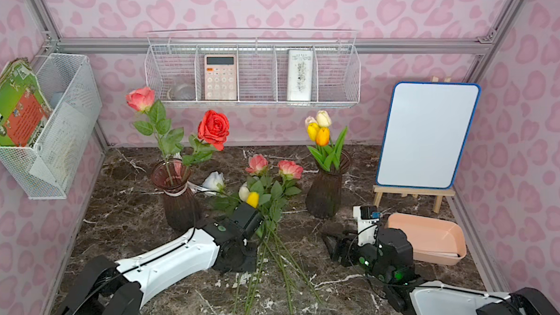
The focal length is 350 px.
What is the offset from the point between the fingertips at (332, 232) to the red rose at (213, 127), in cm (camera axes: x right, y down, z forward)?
-28.7, -24.9, -16.1
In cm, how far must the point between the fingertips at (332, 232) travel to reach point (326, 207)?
11.2
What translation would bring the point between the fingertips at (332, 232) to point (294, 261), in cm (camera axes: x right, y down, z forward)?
-9.2, 8.7, 4.9
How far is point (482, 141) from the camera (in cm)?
105.2
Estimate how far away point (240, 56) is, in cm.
97.3
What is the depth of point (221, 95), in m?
0.966
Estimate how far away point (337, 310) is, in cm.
86.9
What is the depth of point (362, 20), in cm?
94.2
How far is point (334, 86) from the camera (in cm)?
103.3
